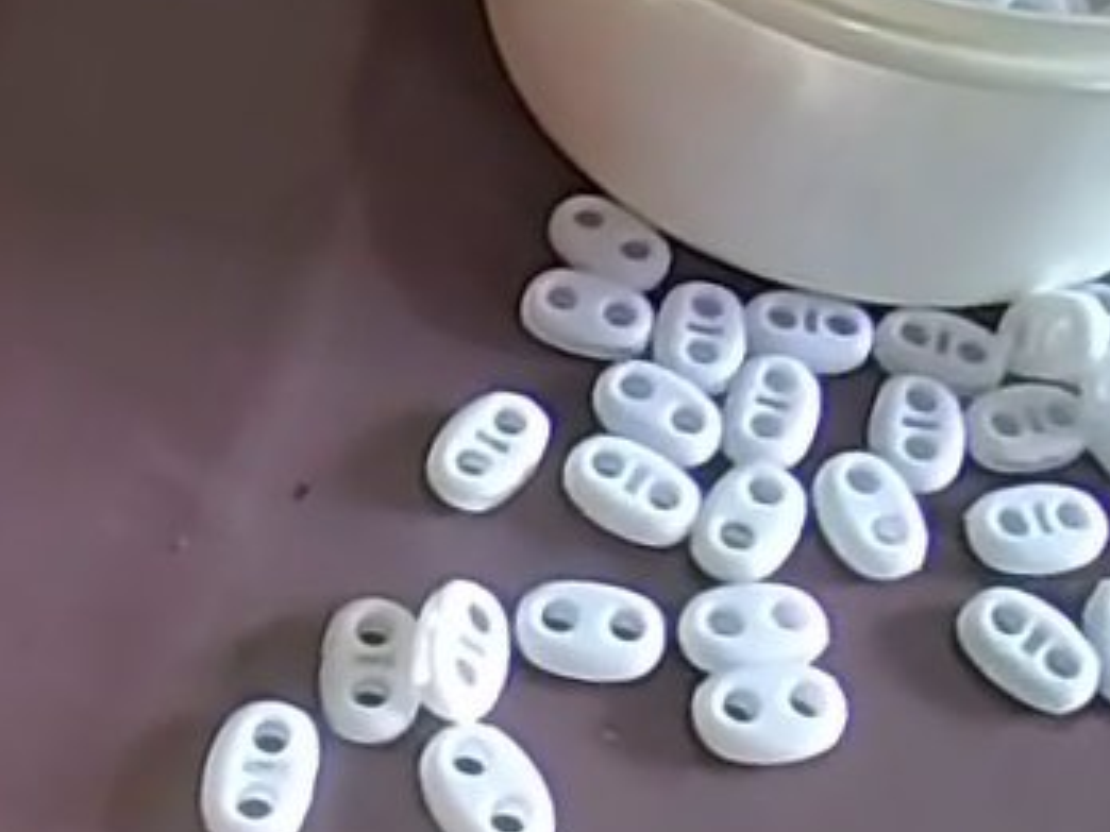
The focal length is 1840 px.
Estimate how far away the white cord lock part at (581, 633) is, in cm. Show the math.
Edge pixels: (512, 634), (667, 634)
Physical size ≈ 2.3 cm
Size in the image = 667 - 512 = 155 px
Distance from the camera = focal length * physical size / size in the image = 1840 * 2.3 / 155 = 27.3 cm
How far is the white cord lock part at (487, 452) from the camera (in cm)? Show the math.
Edge pixels: (530, 397), (444, 506)
Physical size ≈ 2.2 cm
Size in the image = sqrt((530 - 444)^2 + (506 - 397)^2) = 139 px
Distance from the camera = focal length * physical size / size in the image = 1840 * 2.2 / 139 = 29.1 cm
